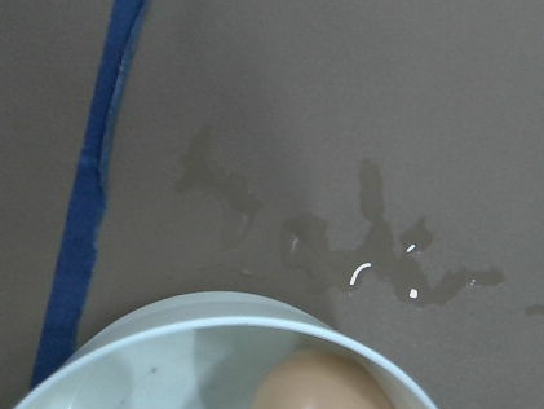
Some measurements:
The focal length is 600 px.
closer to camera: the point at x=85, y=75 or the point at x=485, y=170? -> point at x=85, y=75
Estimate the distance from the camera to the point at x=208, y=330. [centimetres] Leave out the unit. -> 18
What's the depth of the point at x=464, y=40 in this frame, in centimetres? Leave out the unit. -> 17
